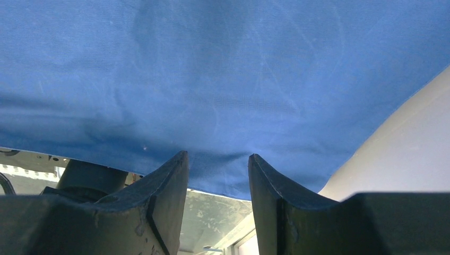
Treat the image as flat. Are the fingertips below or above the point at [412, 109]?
below

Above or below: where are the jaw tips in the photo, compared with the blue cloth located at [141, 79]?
below

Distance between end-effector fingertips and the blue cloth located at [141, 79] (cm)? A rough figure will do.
11 cm

